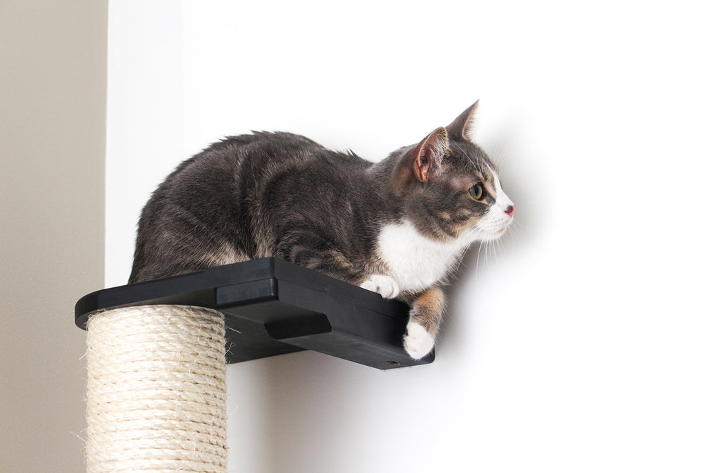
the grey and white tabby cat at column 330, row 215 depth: 97.8 cm
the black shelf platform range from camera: 89.8 cm
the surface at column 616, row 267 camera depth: 91.1 cm
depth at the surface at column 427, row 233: 96.6 cm
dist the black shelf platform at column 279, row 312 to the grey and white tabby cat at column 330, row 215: 12.6 cm
